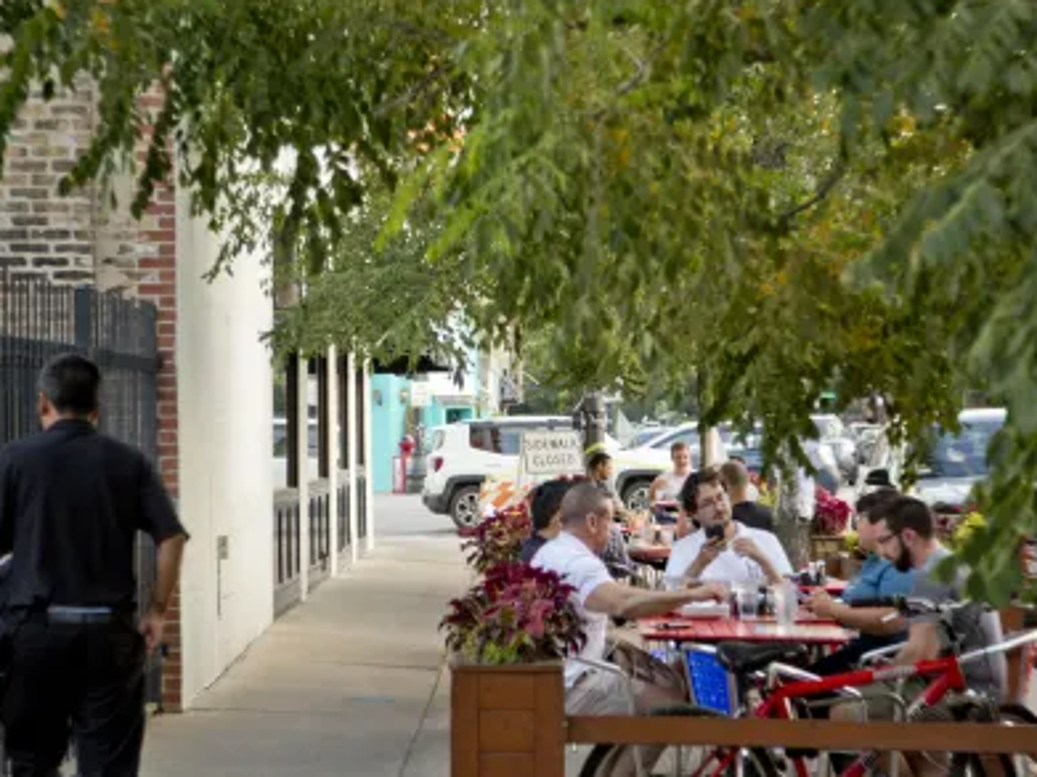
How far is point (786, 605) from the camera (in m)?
11.039
